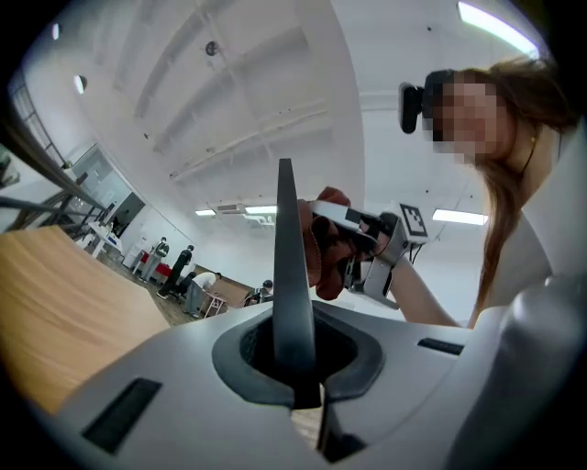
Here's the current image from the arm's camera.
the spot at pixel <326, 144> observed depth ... 2.1 m
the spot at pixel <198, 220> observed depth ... 5.6 m
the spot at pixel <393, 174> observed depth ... 2.1 m
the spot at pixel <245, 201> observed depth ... 4.2 m
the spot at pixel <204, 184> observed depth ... 4.1 m
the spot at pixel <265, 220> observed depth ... 3.4 m
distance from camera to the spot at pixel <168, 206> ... 4.5 m
